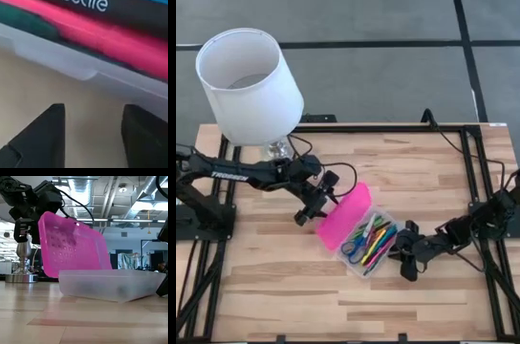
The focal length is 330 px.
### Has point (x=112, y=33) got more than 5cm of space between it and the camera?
yes

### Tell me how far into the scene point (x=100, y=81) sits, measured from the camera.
approx. 10.5cm

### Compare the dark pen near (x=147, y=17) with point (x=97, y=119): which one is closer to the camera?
the dark pen near (x=147, y=17)

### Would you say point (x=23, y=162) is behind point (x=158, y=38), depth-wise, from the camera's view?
no

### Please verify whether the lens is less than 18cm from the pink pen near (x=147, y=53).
yes

